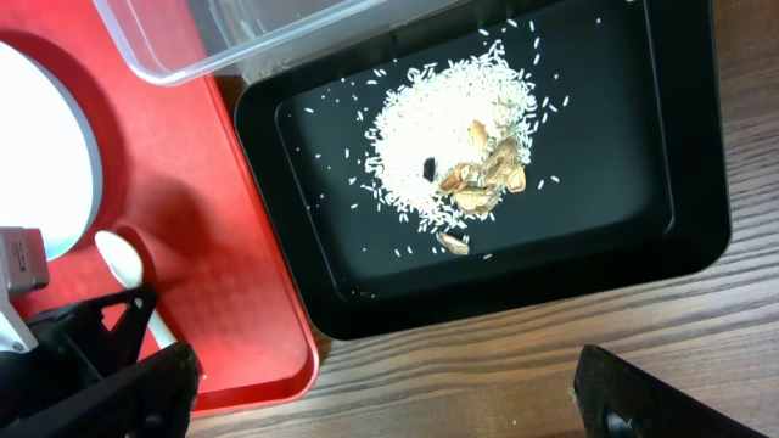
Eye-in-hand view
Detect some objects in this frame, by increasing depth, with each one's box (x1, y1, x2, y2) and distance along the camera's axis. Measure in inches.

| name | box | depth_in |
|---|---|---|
| clear plastic container | [94, 0, 461, 85] | 8.0 |
| black tray | [235, 0, 730, 339] | 10.3 |
| white rice pile | [365, 40, 538, 232] | 10.6 |
| small black seed | [424, 157, 436, 182] | 10.7 |
| red tray | [0, 0, 319, 415] | 12.3 |
| white plate | [0, 43, 102, 260] | 12.7 |

